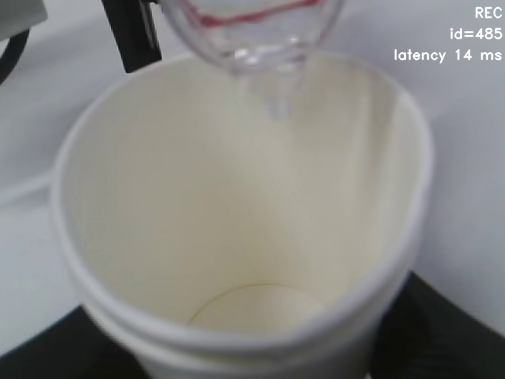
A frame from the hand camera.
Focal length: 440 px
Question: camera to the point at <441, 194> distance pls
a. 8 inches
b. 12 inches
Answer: a

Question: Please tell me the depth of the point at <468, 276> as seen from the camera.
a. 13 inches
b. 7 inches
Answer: b

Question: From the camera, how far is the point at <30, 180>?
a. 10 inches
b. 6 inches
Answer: a

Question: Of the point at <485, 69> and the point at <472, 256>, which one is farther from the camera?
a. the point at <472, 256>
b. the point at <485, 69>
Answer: b

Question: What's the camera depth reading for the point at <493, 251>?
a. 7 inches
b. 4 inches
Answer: a

